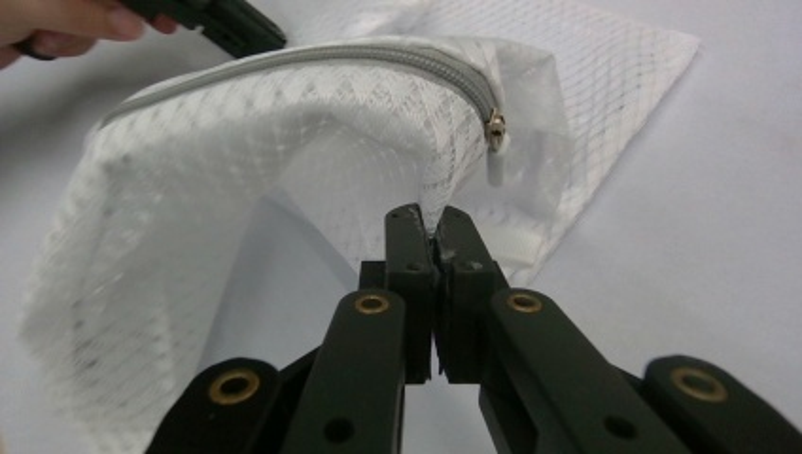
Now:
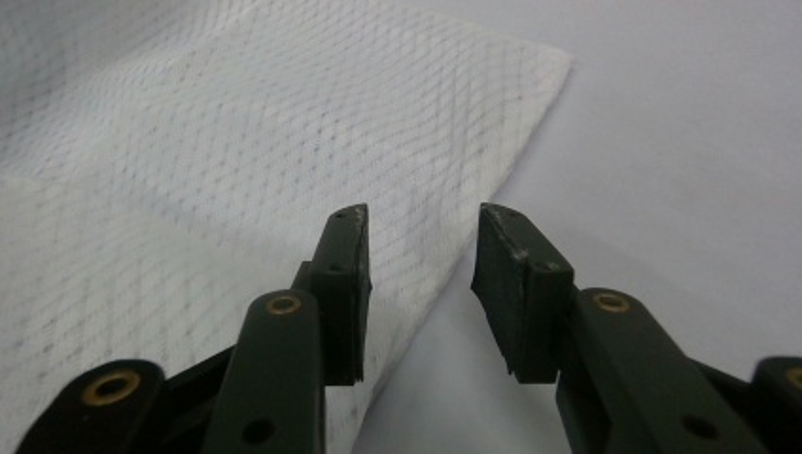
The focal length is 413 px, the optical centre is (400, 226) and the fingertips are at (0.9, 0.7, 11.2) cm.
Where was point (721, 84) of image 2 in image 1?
out of view
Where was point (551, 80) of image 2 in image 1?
[679, 60]
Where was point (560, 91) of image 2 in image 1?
[683, 73]
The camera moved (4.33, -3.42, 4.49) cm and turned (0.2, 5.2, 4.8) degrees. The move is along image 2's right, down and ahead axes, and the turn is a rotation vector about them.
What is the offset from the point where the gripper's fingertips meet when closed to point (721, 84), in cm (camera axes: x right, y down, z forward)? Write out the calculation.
In image 1: out of view, so can't triangulate
Estimated depth: about 14.3 cm
Right of the camera: about 11.3 cm
Down from the camera: about -5.0 cm
Offset = (right, down, depth) - fingertips = (11.3, -5.0, 14.3) - (0.9, 0.7, 11.2) = (10.4, -5.7, 3.1) cm
Would the fingertips close on that exact spot? no
